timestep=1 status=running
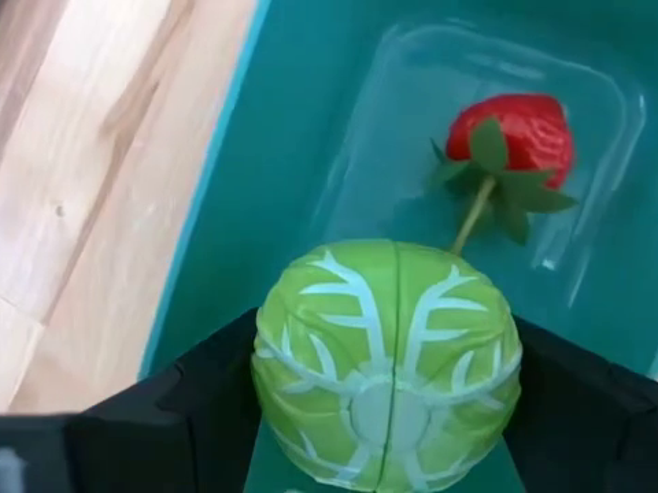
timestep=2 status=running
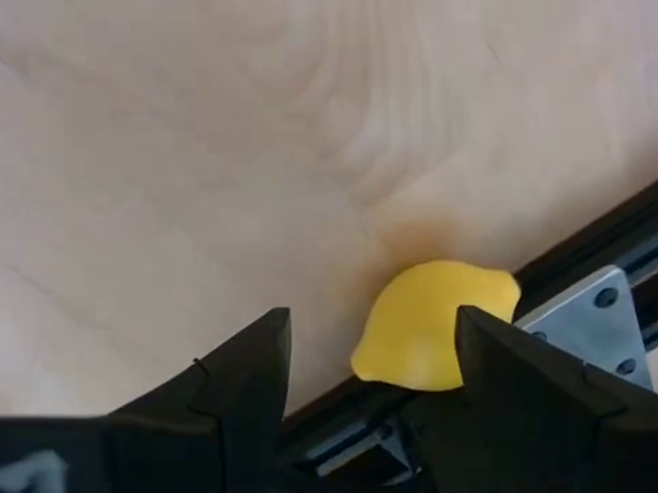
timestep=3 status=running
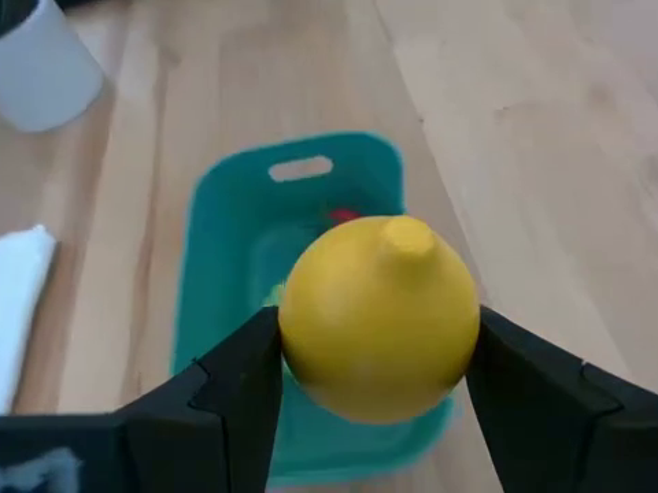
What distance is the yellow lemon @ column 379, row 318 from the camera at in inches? That's 3.2 inches.
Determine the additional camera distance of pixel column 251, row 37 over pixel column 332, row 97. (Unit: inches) Just about 2.5 inches.
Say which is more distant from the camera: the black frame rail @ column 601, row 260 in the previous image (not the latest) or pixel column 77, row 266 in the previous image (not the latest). The black frame rail @ column 601, row 260 in the previous image (not the latest) is further.
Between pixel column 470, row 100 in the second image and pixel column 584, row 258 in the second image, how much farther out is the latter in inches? Roughly 1.3 inches farther from the camera.
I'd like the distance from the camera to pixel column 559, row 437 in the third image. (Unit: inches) It's about 2.6 inches away.
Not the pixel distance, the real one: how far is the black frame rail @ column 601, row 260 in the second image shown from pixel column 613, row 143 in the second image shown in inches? Roughly 1.7 inches in a straight line.
